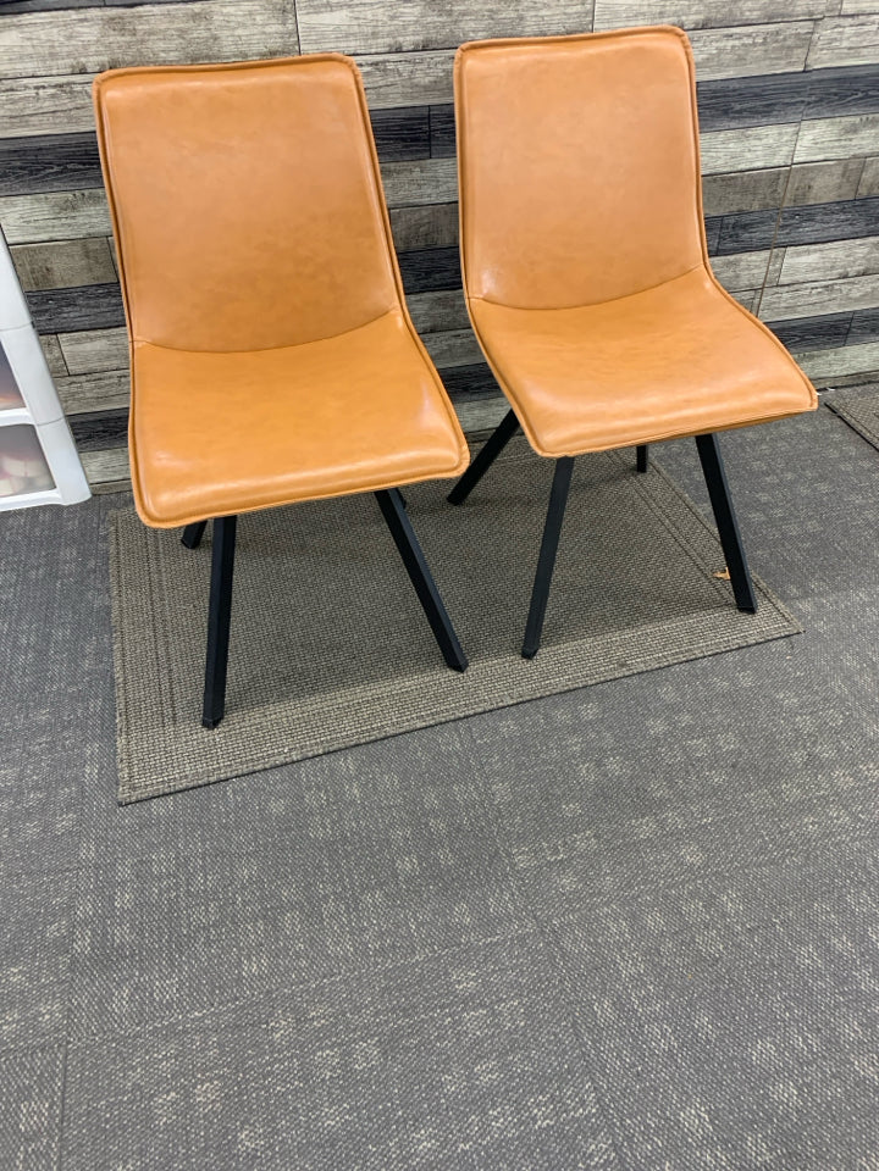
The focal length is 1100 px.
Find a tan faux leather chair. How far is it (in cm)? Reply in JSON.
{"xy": [265, 312], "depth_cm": 160.8}
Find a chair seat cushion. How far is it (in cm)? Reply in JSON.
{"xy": [639, 367], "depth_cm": 151.4}
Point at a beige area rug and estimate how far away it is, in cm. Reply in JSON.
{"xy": [379, 633], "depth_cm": 171.3}
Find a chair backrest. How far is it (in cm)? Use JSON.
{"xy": [245, 203], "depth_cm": 154.1}
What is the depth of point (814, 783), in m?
1.490
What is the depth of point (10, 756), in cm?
154.8
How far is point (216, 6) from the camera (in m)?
1.558
